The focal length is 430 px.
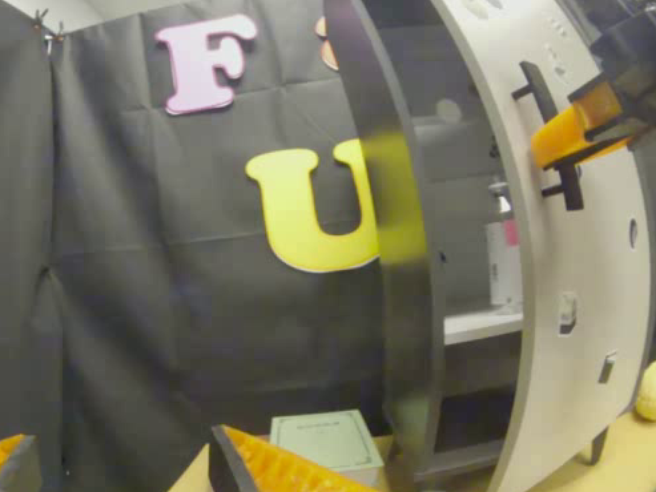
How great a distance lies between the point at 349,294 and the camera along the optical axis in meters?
0.96

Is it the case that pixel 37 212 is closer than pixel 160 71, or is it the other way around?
pixel 37 212

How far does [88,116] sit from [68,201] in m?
0.30

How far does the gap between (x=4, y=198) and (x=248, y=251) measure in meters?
0.60

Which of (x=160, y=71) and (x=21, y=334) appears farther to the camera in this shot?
(x=160, y=71)

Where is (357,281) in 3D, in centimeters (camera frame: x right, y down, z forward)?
(6.9, 8.8, 96.3)

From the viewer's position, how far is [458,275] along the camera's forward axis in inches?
32.80

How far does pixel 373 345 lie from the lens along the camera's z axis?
944mm

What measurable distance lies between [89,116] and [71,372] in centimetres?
81.4

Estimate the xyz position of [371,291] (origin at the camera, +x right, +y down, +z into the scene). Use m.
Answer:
(0.104, 0.113, 0.959)

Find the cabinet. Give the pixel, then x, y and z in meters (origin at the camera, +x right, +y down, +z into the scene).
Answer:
(386, 208), at (0.103, -0.069, 0.723)

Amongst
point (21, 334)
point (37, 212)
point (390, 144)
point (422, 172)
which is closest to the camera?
point (422, 172)

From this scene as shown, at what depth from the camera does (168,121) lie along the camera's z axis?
3.338ft

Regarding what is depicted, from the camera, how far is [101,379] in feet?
2.97

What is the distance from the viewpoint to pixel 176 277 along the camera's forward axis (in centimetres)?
95.2

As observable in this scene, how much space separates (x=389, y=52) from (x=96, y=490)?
147.8 centimetres

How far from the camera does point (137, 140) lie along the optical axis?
997 millimetres

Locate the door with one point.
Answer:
(572, 274)

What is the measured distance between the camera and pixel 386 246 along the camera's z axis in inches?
30.25
